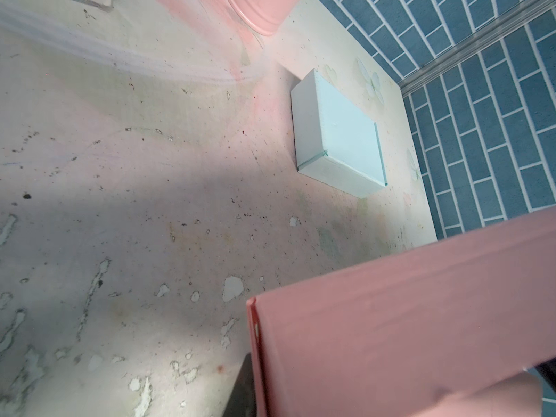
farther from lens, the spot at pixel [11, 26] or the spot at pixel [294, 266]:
The spot at pixel [294, 266]
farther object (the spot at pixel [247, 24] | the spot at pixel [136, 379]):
The spot at pixel [247, 24]
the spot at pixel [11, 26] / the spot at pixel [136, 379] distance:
20.7 cm
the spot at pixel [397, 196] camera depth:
50.6 cm
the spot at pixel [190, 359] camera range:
15.1 cm
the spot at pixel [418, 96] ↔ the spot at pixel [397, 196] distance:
43.2 cm
